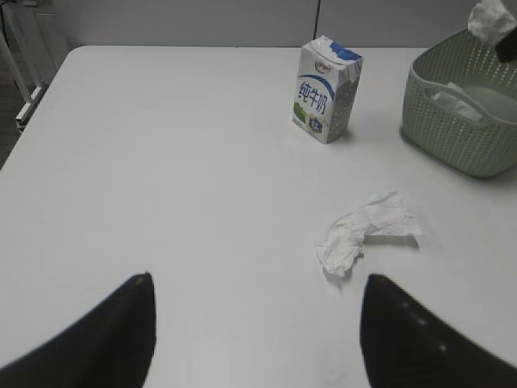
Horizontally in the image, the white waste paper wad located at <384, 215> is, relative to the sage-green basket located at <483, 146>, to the left.
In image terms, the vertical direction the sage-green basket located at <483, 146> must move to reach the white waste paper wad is down.
